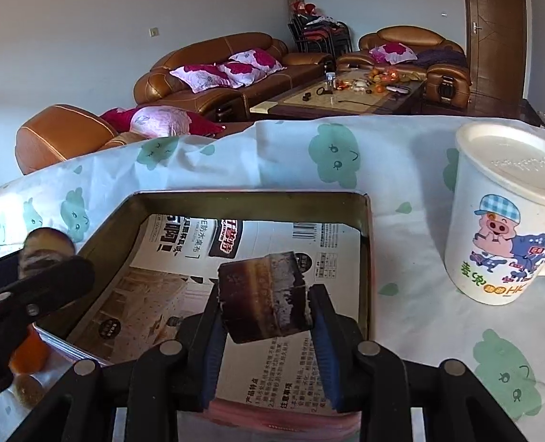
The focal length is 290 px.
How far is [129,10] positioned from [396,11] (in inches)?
129.23

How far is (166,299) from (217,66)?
103.93 inches

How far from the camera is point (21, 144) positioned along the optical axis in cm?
112.2

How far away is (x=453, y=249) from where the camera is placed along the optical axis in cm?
17.1

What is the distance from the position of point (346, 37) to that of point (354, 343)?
4393 millimetres

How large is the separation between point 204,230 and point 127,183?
101 mm

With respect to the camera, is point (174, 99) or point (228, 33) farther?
point (228, 33)

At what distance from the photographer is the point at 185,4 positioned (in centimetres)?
234.5

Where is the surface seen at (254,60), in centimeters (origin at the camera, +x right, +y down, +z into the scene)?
(-17.4, -163.7, 264.7)

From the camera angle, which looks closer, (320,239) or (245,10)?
(320,239)

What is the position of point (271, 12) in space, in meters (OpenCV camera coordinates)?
(0.000, -2.921, 3.335)

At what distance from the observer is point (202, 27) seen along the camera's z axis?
8.611 ft

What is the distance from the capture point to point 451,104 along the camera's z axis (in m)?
2.48

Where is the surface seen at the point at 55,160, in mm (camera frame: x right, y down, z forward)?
(-910, -254, 963)

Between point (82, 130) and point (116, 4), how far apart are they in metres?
1.82

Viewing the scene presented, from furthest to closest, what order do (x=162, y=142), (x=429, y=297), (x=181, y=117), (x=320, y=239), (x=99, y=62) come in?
1. (x=99, y=62)
2. (x=181, y=117)
3. (x=162, y=142)
4. (x=320, y=239)
5. (x=429, y=297)

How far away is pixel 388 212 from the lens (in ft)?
0.76

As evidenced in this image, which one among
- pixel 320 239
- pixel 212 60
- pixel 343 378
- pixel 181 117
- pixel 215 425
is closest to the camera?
pixel 343 378

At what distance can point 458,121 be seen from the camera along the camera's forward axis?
0.803ft

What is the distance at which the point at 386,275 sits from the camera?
0.19 metres

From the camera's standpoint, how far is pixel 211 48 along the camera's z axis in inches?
100.84

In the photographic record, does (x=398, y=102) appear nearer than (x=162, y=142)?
No

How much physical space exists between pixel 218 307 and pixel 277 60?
11.558ft
